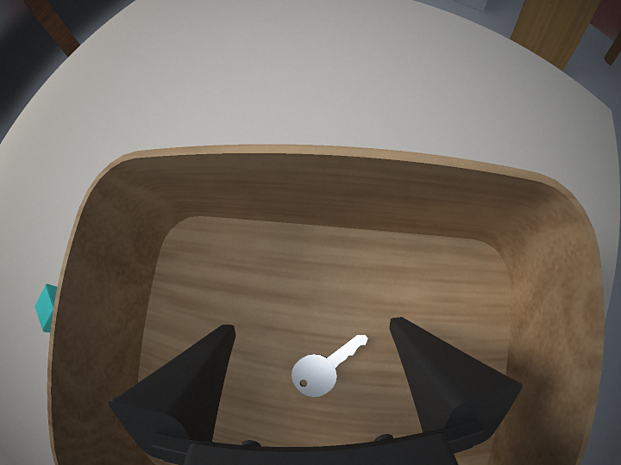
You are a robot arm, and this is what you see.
**Question:** quick check: the spot at pixel (549, 52) or the key near (323, 368) closer to cam?
**Answer:** The key near (323, 368).

**Question:** Could you tell me how far apart the spot at pixel (136, 312) and the key near (323, 368) really are, in inches?
**Answer:** 4.7 inches.

**Question:** In three-dimensional space, how far apart are the bin near (322, 287) and the spot at pixel (278, 47), in inches?
**Answer:** 9.2 inches.

**Question:** the depth at the spot at pixel (174, 46), in inches?
**Answer:** 10.6 inches.

**Question:** Need depth of the bin near (322, 287) from the camera. I need it in inches.
**Answer:** 5.8 inches.

**Question:** In terms of depth, which comes first from the camera: the spot at pixel (278, 47) or the spot at pixel (136, 312)?
**Answer:** The spot at pixel (136, 312).

